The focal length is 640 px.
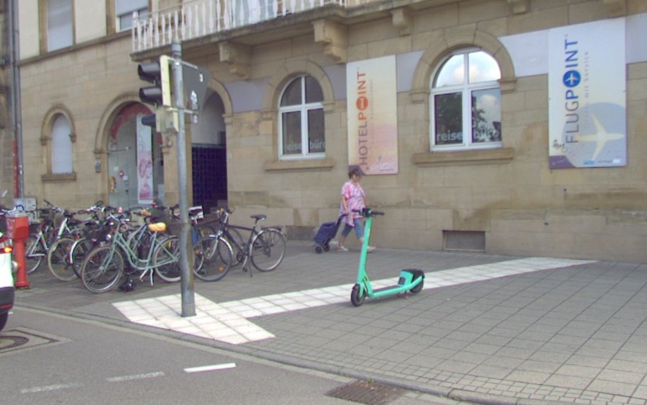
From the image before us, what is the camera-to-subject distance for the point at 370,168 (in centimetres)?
1277

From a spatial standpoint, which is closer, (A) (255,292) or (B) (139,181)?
(A) (255,292)

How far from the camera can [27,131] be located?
19941mm

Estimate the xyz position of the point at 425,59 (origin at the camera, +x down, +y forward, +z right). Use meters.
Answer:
(-2.55, 12.06, 1.84)

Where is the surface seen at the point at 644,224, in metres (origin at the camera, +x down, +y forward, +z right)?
(0.31, 10.24, 4.76)

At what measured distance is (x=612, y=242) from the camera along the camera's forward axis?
1050 centimetres

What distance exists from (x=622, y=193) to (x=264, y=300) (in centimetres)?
581

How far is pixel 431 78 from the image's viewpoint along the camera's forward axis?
40.0 feet

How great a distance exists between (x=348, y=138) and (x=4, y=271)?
835 cm

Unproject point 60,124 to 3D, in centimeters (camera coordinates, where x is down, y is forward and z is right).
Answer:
(-238, 1919, -824)

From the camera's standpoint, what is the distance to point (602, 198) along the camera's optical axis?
10531mm

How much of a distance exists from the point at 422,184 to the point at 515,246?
1.97 meters

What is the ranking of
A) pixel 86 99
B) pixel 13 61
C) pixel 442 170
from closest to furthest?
pixel 442 170
pixel 86 99
pixel 13 61

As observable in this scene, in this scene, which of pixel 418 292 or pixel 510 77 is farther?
pixel 510 77

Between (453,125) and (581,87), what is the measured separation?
7065 mm

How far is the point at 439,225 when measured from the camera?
39.5ft

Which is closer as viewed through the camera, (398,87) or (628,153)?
(628,153)

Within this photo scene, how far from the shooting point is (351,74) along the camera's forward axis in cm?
1291

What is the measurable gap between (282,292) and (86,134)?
11575 millimetres

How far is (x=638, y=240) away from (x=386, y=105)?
4.80 meters

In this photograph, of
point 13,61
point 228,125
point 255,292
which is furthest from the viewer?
point 13,61

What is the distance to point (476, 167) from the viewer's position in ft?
38.1

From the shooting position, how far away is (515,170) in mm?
11260
